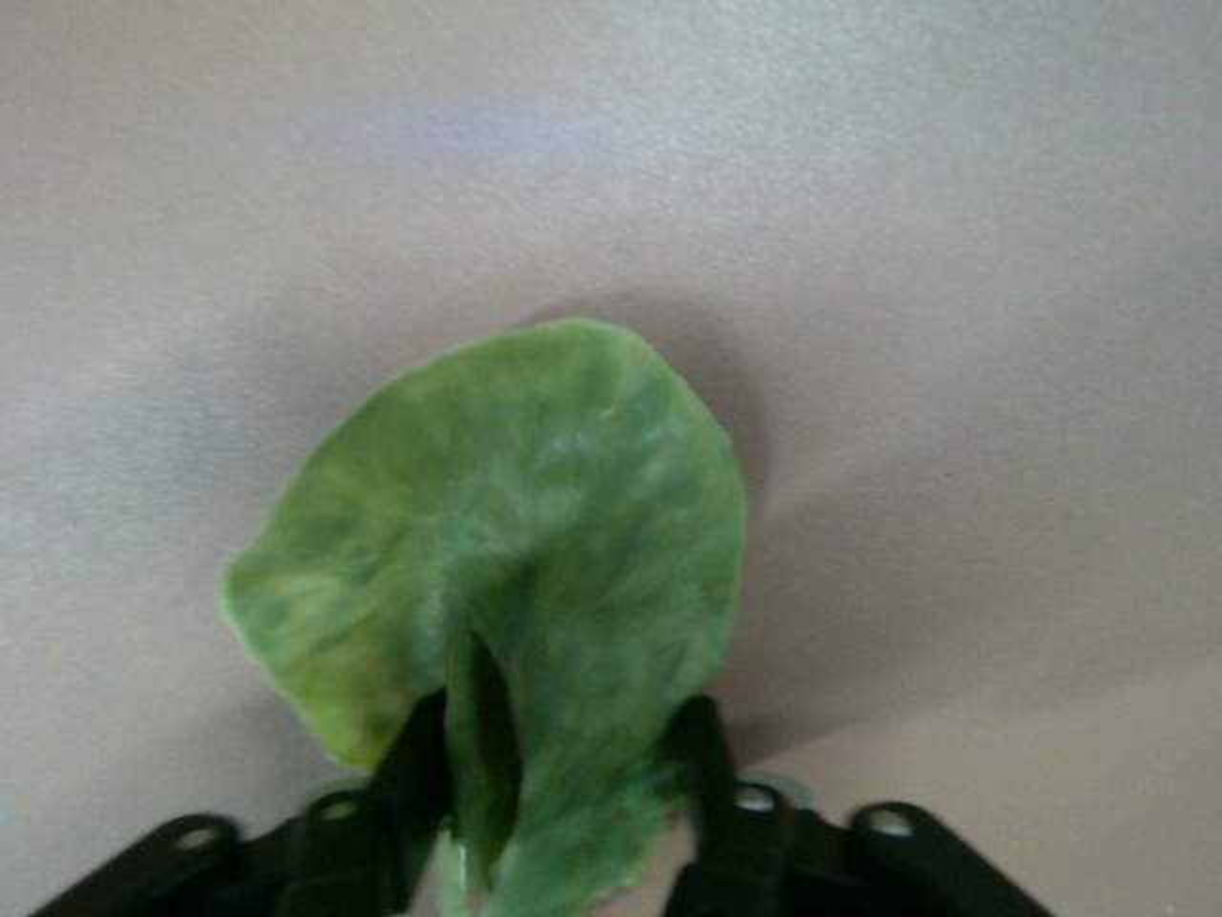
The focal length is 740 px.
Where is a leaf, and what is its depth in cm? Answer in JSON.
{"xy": [510, 535], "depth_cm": 11.9}
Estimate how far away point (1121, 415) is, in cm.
13.2
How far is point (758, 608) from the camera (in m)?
0.145
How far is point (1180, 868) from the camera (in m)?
0.158
